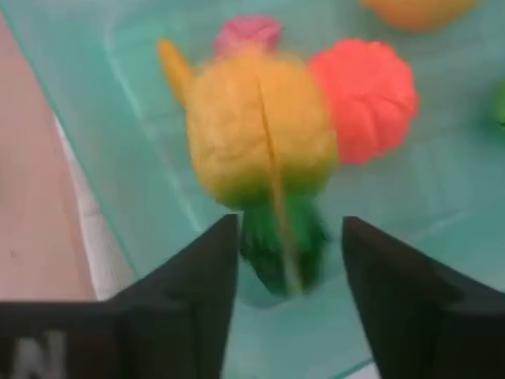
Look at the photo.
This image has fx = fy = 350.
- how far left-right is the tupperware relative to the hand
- right by 10.1 centimetres
